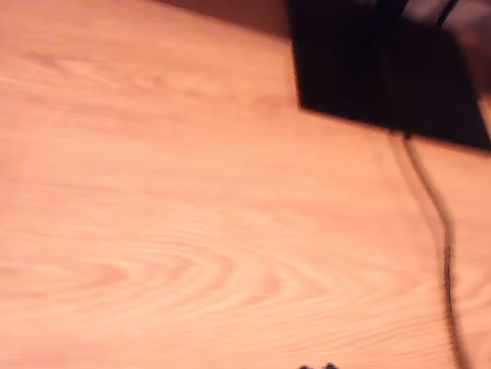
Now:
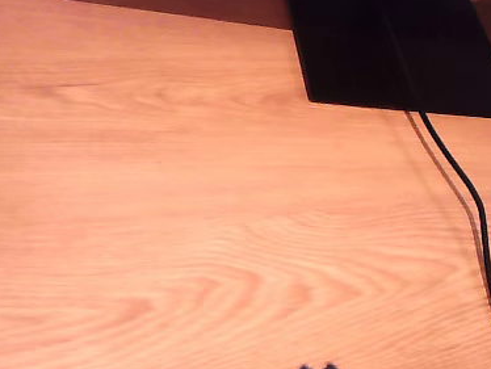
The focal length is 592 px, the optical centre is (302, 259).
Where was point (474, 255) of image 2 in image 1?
[437, 272]
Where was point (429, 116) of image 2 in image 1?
[410, 141]
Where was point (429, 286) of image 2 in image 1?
[394, 295]
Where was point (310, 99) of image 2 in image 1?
[300, 107]
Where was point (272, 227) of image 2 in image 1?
[251, 219]
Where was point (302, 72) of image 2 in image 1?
[296, 82]
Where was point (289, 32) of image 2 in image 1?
[288, 43]
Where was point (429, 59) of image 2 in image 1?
[416, 90]
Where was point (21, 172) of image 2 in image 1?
[13, 132]
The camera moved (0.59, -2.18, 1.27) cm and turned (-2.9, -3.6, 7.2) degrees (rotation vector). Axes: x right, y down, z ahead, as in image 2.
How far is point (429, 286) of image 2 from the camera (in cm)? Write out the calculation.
Match in image 1: (394, 295)
Lens distortion: small
With the camera's turn undone = (394, 295) rotated by (2.9, 3.6, -7.2) degrees = (434, 251)
Shift in y = 251 - 286 = -35 px
Pixels from centre = 251 - 259 = -8 px
Depth = (focal length · move down - pixels from centre · move ahead) / shift = (592 · (-2.18) - (-8) · 1.27) / (-35) = (-1290.56 - (-10.16)) / (-35) = -1280.4 / (-35) = 36.6 cm
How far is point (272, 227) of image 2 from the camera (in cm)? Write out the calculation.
Match in image 1: (251, 219)
Lens distortion: small
With the camera's turn undone = (251, 219) rotated by (2.9, 3.6, -7.2) degrees = (282, 193)
Shift in y = 193 - 227 = -34 px
Pixels from centre = 193 - 259 = -66 px
Depth = (focal length · move down - pixels from centre · move ahead) / shift = (592 · (-2.18) - (-66) · 1.27) / (-34) = (-1290.56 - (-83.82)) / (-34) = -1206.74 / (-34) = 35.5 cm
